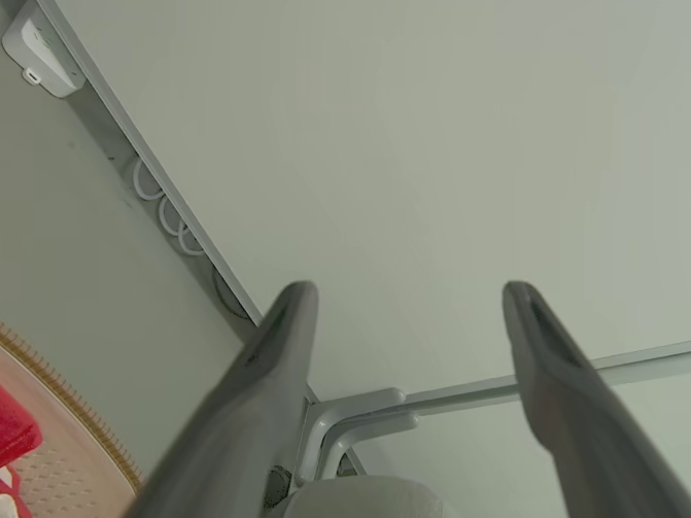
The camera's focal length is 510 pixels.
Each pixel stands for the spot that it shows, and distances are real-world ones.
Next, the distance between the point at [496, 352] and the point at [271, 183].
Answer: The point at [496, 352] and the point at [271, 183] are 455 mm apart.
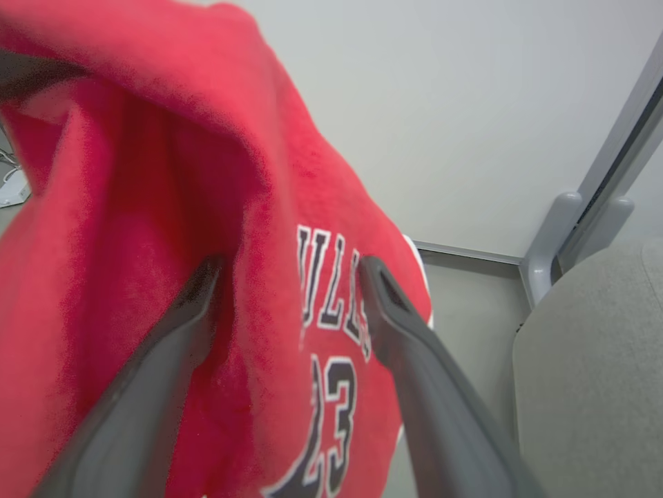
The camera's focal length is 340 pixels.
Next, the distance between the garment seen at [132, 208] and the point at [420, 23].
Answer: The garment seen at [132, 208] and the point at [420, 23] are 538 mm apart.
